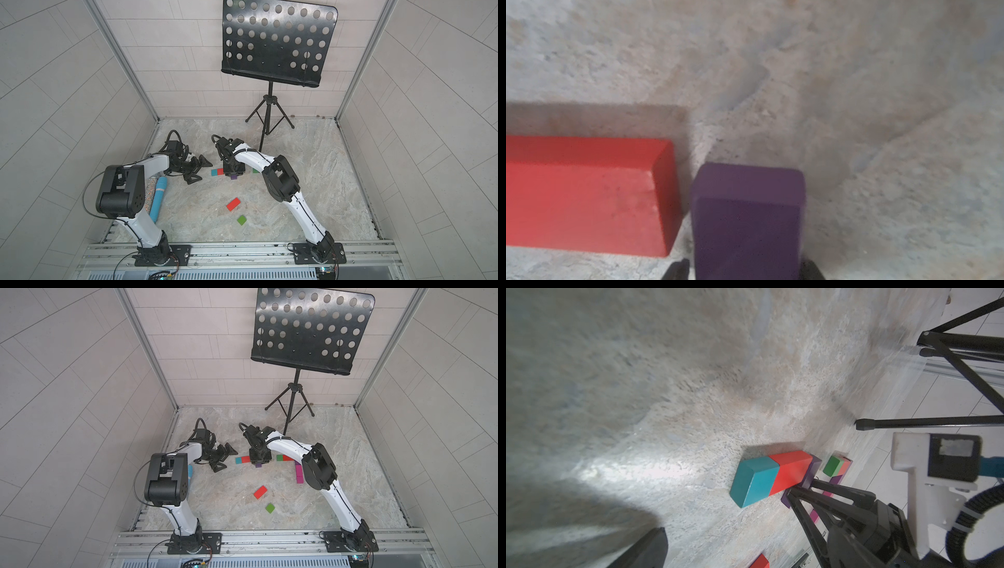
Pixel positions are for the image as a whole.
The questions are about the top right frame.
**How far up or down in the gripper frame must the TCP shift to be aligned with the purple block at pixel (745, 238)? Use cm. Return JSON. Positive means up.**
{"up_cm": 2.6}

